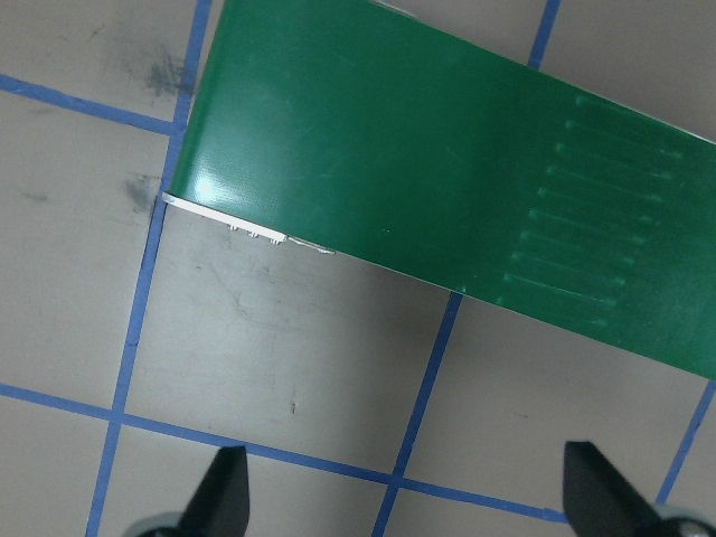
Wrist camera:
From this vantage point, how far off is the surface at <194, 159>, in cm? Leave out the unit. 31.9
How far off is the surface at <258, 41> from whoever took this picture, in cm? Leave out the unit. 31.0
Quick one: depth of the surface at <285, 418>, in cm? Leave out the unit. 43.4
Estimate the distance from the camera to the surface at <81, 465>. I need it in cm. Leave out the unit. 43.3
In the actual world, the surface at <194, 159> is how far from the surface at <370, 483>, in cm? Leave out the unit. 30.7
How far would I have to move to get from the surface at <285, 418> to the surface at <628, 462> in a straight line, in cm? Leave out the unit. 30.5
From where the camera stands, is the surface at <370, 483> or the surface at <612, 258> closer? surface at <612, 258>
